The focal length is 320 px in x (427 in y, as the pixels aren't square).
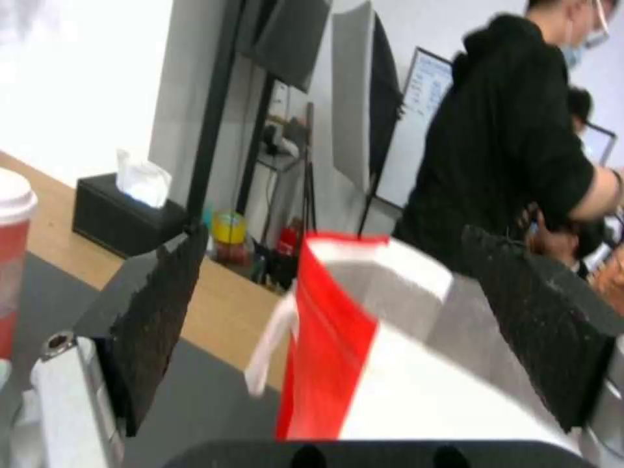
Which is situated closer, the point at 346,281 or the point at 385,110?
the point at 346,281

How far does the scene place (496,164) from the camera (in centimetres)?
83.7

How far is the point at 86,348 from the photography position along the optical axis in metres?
0.07

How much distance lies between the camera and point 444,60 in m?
2.36

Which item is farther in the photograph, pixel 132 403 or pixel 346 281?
pixel 346 281

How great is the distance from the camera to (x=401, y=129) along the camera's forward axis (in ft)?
8.39

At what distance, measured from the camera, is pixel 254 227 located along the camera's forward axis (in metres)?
1.95

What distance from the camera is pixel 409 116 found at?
98.73 inches

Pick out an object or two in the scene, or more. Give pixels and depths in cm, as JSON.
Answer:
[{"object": "bag", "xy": [364, 350], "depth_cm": 21.0}]

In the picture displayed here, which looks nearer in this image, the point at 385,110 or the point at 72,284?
the point at 72,284

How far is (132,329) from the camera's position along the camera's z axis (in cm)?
7.6

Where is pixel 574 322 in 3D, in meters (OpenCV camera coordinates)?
(0.067, 0.017, 0.079)

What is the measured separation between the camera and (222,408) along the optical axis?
49.6 centimetres

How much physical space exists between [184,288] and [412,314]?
0.38 m

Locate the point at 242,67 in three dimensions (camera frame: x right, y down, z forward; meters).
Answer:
(-0.247, -0.443, 1.120)

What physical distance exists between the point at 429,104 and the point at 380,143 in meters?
0.88

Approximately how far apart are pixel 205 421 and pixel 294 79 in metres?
1.02

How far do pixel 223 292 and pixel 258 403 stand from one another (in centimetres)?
27.0
